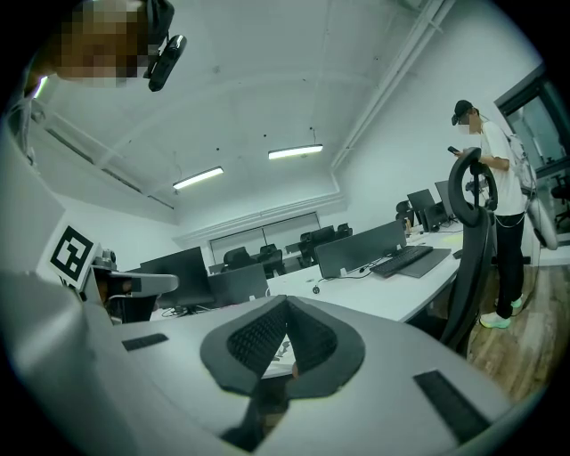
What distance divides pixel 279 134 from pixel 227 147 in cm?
117.5

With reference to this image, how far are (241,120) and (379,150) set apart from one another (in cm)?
275.4

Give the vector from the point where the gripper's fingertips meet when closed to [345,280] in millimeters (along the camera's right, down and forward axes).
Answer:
(387, 283, 685)

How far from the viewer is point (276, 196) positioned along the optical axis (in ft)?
12.302

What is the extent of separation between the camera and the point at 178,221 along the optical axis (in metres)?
3.627

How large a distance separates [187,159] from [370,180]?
4197 mm

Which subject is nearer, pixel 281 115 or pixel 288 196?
pixel 281 115

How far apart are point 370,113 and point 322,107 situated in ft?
3.102

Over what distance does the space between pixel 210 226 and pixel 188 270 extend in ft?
9.839

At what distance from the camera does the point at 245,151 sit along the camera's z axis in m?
2.864

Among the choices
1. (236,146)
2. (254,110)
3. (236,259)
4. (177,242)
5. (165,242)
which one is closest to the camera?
(236,259)

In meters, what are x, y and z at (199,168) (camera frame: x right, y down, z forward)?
(-2.150, -1.485, 2.848)

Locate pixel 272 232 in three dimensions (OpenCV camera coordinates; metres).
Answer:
(-0.429, 0.109, 4.189)

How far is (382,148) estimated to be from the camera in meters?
2.079

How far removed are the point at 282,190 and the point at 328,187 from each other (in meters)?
1.355

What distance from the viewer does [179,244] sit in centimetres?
355.2

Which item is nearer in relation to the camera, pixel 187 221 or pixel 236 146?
pixel 236 146

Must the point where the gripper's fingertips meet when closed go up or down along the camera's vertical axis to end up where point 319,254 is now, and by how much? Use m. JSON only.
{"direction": "down", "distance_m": 0.122}

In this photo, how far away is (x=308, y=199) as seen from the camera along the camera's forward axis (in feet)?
11.713

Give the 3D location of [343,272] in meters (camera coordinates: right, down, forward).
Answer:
(0.398, 0.308, 0.867)

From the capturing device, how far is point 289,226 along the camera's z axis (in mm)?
4213

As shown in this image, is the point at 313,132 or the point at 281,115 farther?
the point at 313,132

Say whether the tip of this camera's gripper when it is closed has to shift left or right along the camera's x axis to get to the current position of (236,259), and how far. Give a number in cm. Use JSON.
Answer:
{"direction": "left", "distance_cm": 61.2}

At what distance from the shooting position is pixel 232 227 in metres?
3.648

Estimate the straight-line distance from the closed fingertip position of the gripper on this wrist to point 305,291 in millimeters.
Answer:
810

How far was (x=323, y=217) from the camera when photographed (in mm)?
4092

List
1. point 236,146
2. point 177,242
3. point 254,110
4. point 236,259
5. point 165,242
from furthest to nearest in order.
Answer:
point 177,242 > point 165,242 > point 236,146 > point 254,110 > point 236,259
